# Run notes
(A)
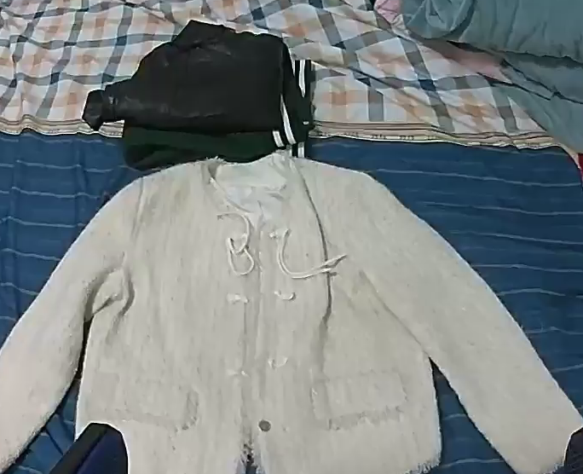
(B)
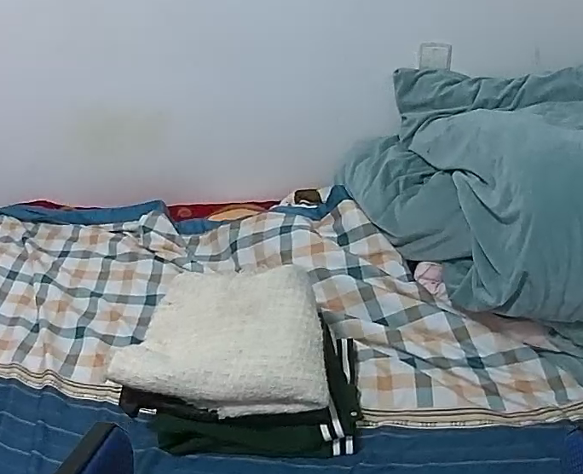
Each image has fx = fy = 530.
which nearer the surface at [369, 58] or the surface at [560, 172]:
the surface at [560, 172]
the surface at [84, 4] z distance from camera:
123.6 cm
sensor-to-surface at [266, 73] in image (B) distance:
137.4 cm
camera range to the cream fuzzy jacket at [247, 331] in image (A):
85.3 cm
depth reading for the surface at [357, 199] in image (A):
96.4 cm
